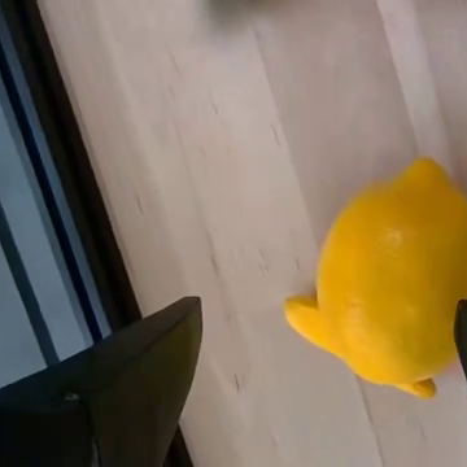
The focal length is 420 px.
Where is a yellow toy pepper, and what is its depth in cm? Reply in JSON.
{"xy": [401, 292], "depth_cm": 11.9}
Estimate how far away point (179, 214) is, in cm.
19.6
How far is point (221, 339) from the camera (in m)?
0.198
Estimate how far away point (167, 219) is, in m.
0.199
